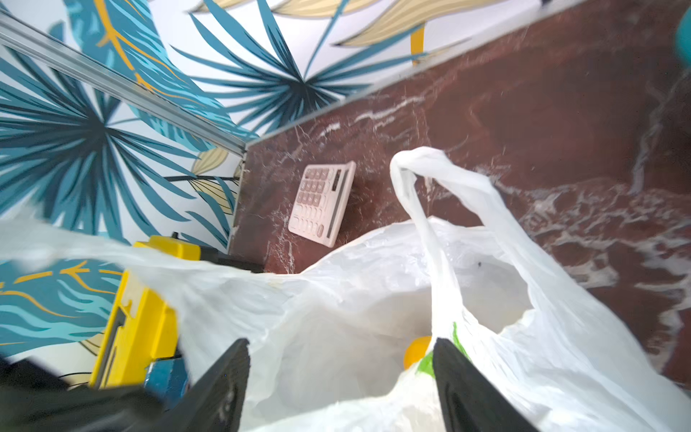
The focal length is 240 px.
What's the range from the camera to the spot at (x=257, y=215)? 53.4 cm
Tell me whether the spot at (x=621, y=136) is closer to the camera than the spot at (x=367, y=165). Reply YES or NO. YES
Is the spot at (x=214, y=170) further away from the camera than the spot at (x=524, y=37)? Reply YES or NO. YES
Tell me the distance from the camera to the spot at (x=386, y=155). 36.3 cm
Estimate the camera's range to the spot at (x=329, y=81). 44.7 cm
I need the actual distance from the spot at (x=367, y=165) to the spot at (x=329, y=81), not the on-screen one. 17.9 cm
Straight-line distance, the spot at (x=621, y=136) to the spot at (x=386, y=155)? 23.4 cm
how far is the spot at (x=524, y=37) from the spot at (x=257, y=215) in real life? 51.0 cm
